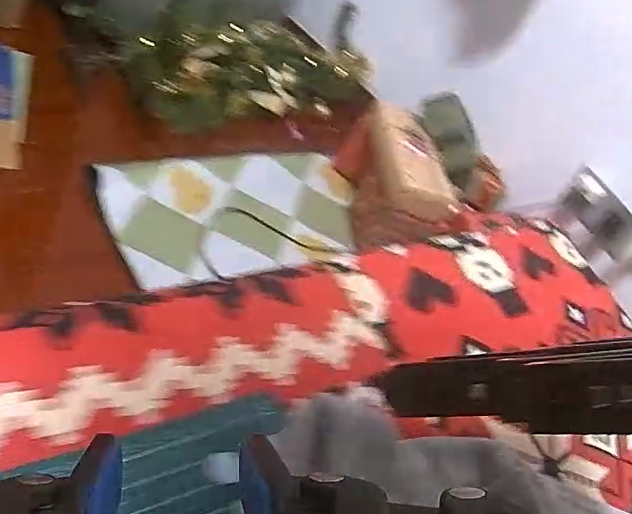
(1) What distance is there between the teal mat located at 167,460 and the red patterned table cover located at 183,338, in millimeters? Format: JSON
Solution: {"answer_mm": 60}
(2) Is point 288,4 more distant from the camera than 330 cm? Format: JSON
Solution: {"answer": false}
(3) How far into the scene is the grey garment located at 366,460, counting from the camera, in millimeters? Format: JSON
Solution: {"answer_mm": 239}
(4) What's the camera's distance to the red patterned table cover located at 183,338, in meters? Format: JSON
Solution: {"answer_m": 0.266}
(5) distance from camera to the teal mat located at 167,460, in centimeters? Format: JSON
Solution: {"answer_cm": 22.2}
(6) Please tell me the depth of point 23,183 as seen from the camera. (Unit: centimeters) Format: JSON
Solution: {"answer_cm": 97.5}
